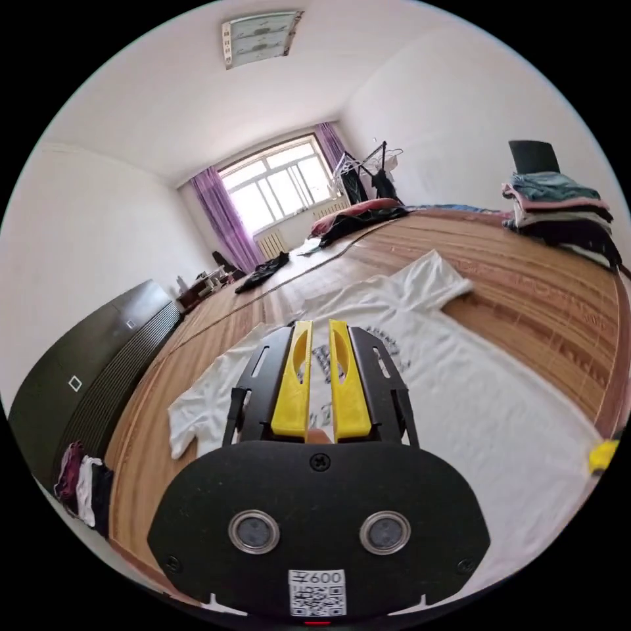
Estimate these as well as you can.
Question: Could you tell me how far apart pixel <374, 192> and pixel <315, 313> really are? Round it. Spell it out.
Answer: four hundred twenty-seven centimetres

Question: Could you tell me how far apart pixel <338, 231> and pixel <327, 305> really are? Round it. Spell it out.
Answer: one hundred eleven centimetres

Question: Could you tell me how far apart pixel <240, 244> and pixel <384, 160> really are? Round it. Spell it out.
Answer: four hundred thirty-eight centimetres

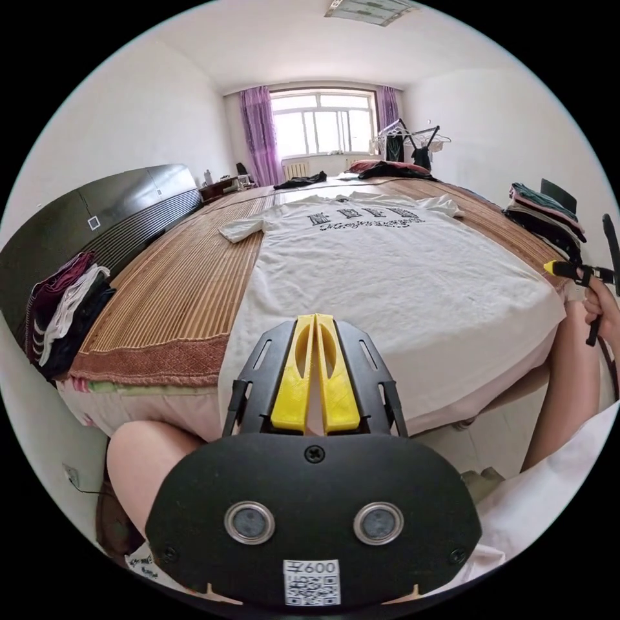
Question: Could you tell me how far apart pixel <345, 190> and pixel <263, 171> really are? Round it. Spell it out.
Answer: four hundred eighty-eight centimetres

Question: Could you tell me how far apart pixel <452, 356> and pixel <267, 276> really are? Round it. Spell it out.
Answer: forty-two centimetres

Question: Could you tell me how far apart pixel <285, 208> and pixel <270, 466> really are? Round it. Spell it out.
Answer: one hundred nine centimetres

